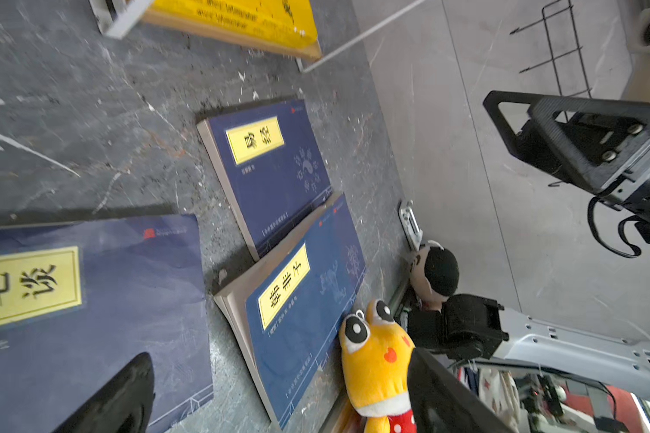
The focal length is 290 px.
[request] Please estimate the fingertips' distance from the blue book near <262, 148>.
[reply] About 24.5 cm.
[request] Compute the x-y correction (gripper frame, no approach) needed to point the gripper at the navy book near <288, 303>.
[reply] 0.7 cm to the right and 11.6 cm down.
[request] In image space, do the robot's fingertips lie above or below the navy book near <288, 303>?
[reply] Below.
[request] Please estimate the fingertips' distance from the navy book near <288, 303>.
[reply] About 18.8 cm.
